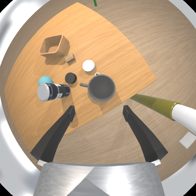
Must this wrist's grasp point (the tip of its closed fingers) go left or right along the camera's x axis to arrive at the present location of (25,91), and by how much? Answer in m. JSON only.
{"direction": "left", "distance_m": 0.455}

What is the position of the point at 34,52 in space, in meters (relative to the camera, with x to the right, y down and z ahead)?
(-0.391, -0.279, 0.327)

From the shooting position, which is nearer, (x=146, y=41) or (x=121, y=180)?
(x=121, y=180)

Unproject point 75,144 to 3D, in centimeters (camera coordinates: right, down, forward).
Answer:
(-44.2, 93.0, 138.0)

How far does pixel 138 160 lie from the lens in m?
1.24

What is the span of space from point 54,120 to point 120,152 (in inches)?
58.00

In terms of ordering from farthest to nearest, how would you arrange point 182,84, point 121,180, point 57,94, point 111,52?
point 182,84, point 111,52, point 57,94, point 121,180

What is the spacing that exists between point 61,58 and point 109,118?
1098mm

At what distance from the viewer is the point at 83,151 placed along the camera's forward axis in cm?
137.6

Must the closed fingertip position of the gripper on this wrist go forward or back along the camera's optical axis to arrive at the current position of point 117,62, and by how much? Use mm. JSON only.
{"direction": "forward", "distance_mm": 146}

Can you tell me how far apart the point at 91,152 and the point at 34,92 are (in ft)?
4.97

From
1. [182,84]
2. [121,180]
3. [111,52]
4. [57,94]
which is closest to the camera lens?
[121,180]

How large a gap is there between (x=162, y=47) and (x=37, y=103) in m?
1.91

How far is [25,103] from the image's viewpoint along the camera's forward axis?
14.66 inches

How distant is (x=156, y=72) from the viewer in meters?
1.03

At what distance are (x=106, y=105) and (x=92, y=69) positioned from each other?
142mm

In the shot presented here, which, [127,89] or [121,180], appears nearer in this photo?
[121,180]

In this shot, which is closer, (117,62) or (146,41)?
(117,62)

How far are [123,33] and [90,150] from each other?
7.361 ft

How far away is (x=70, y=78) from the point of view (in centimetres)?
28.8

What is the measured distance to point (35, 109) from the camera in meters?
0.36

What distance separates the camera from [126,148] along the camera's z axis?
1.24 m

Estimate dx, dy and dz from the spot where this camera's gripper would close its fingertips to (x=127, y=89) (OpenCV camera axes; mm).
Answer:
(107, -52, 152)

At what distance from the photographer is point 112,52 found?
0.28 metres

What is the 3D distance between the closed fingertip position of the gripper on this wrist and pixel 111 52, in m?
0.25

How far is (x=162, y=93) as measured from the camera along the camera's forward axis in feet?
3.46

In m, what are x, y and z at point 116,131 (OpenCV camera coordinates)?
(0.298, 0.552, 1.234)
